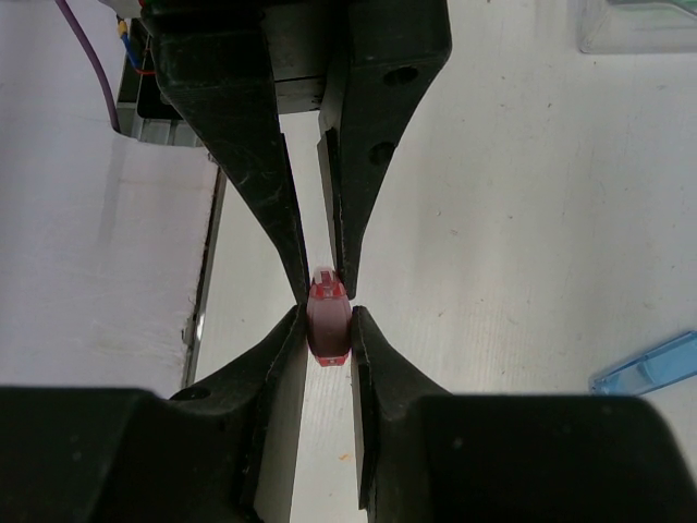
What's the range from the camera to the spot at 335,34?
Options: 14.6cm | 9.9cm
9.9cm
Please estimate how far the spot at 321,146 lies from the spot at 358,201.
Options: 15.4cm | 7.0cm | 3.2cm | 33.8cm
3.2cm
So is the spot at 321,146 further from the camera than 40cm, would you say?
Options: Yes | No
No
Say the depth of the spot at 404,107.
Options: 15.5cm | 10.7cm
10.7cm
